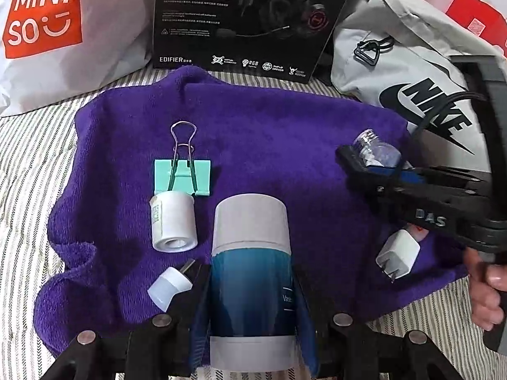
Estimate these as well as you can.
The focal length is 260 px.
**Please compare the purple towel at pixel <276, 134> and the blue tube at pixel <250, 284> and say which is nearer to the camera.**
The blue tube.

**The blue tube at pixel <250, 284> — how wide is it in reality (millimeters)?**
Roughly 35 mm.

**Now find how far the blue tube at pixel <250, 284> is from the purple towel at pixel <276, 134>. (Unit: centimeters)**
Roughly 17.8 cm.

